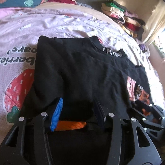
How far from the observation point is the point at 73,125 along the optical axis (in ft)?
0.309

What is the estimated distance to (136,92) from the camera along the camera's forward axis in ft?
0.609

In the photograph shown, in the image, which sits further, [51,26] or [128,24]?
[128,24]

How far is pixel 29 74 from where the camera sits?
0.122 m

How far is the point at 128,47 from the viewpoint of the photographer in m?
0.366

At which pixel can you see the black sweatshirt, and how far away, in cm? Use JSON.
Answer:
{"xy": [77, 70], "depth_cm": 13.2}

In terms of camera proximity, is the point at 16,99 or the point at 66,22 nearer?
the point at 16,99

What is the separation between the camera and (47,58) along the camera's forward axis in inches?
4.63

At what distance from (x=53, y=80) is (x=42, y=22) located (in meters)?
0.272

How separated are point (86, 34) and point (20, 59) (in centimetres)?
22.4

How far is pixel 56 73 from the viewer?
114mm

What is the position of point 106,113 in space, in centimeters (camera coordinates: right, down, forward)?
(2.7, 3.4, 7.9)

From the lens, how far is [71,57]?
0.469 feet

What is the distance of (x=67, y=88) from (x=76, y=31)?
23.0 centimetres

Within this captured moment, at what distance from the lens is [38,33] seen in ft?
0.558

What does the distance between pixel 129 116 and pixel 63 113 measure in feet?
0.487

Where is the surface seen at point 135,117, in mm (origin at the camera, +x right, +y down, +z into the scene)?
(121, 79, 133)

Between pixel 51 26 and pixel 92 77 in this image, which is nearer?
pixel 92 77

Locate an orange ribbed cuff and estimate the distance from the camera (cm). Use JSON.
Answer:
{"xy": [71, 124], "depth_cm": 9.3}
